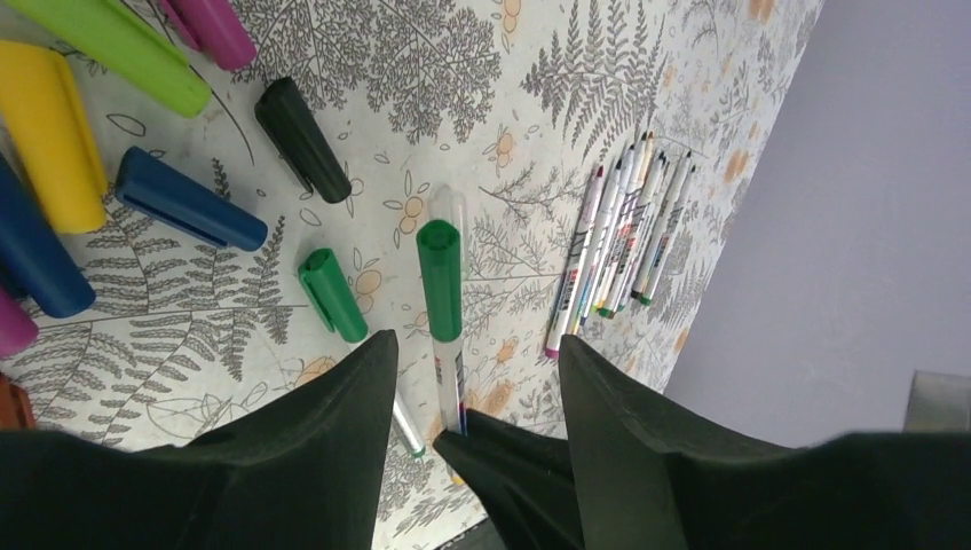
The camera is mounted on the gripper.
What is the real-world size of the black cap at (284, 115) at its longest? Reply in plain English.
The overall length of the black cap at (284, 115) works out to 4.0 centimeters.
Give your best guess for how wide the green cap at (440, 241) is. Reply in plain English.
The green cap at (440, 241) is approximately 1.1 centimeters in width.
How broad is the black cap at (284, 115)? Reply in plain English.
The real-world width of the black cap at (284, 115) is close to 1.4 centimeters.
